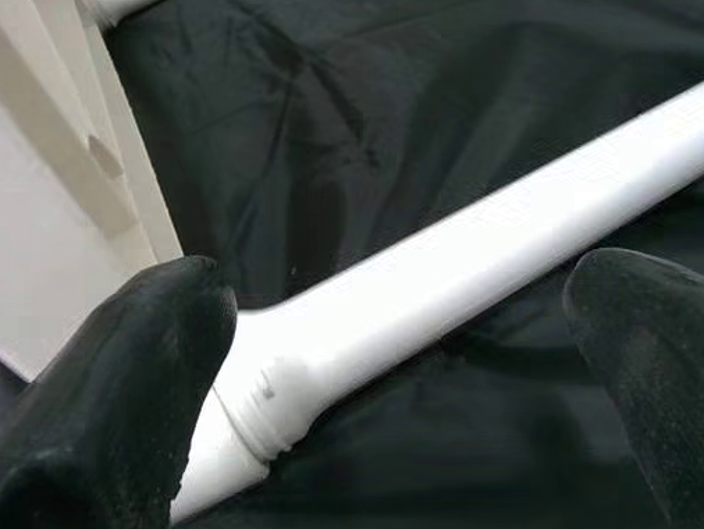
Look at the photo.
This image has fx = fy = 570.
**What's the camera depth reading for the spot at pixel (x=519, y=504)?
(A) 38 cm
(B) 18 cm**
(B) 18 cm

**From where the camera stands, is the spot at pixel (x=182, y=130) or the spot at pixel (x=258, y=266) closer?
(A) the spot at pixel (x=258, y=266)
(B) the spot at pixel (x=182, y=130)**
(A) the spot at pixel (x=258, y=266)

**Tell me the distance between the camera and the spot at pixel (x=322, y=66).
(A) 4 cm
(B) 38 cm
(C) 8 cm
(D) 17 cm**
(B) 38 cm

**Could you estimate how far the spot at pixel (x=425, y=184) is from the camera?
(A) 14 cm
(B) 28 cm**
(B) 28 cm

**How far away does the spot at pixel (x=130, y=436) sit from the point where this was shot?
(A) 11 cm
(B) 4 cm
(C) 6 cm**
(C) 6 cm

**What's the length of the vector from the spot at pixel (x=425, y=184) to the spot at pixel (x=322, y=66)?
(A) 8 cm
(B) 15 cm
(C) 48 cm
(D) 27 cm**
(B) 15 cm

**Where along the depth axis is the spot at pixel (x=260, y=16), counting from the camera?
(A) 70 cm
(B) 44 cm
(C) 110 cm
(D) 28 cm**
(B) 44 cm

